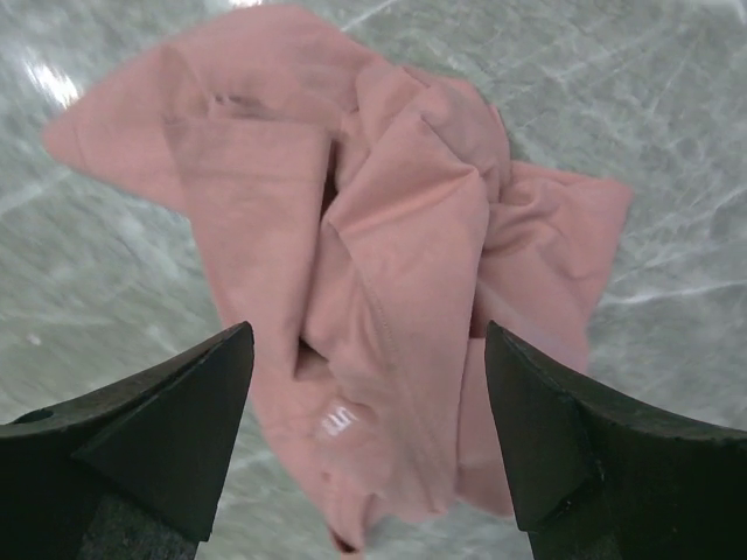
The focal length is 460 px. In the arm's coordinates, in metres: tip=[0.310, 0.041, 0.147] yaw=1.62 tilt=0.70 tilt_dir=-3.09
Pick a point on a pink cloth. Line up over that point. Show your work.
Pink cloth: at (369, 291)
Going straight down, the gripper lands at: (371, 299)
Gap right in the picture ≈ -0.001 m
Gap up in the picture ≈ 0.003 m
Picture right, in the arm's axes = (cos(yaw), sin(yaw)) = (cos(1.62), sin(1.62)) = (-0.049, 0.999)
Picture up, in the arm's axes = (-sin(yaw), cos(yaw)) = (-0.999, -0.049)
Move = gap right × picture right + gap up × picture up = -0.001 × (-0.049, 0.999) + 0.003 × (-0.999, -0.049) = (-0.003, -0.001) m
New position = tip + move = (0.310, 0.041) + (-0.003, -0.001) = (0.307, 0.040) m
Length of the move = √((-0.003)² + (-0.001)²) = 0.003 m
Already lined up (within 0.02 m)? 0.003 < 0.02, so yes
